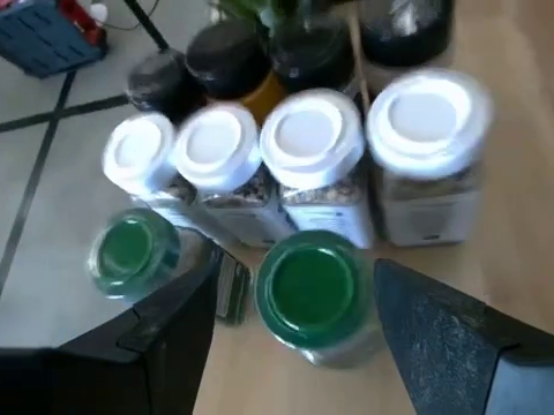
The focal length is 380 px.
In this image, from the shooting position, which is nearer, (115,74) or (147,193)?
(147,193)

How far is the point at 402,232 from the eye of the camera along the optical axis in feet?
0.684

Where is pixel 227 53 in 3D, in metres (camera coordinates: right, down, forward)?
(-0.026, -0.082, 0.198)

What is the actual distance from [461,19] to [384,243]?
249 millimetres

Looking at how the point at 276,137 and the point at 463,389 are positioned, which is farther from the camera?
the point at 276,137

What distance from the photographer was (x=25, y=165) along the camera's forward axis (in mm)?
1834

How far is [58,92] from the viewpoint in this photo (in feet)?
6.539

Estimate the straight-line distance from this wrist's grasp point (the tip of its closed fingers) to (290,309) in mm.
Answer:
29

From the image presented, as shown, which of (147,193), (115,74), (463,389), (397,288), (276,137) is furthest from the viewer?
(115,74)

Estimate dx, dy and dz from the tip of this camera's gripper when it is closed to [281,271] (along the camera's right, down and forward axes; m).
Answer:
(-0.005, 0.004, 0.031)

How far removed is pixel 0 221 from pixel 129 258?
1994 mm

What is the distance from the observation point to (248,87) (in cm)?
20.5

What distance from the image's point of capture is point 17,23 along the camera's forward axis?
175.7cm

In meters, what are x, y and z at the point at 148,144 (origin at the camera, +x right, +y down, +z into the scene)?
(-0.068, -0.033, 0.193)

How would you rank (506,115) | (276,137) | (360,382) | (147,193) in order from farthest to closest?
(506,115) > (360,382) > (147,193) > (276,137)

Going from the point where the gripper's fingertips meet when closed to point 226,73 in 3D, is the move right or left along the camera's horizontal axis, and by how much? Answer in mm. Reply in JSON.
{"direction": "left", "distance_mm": 33}

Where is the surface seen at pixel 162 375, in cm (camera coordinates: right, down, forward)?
(-1.8, 2.6, 5.7)

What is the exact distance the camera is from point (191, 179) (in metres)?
0.175

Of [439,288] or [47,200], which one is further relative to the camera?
[47,200]

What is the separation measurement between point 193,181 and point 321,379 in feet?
0.456

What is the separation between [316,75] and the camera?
18.5 centimetres

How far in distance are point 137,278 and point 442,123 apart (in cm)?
14.0

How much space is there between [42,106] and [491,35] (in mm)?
2257

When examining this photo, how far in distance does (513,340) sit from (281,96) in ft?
0.575

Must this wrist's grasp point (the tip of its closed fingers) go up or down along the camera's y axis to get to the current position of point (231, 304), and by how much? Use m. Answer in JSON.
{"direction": "down", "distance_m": 0.042}

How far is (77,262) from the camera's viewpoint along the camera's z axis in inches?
57.10

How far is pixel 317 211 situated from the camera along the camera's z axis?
0.602 feet
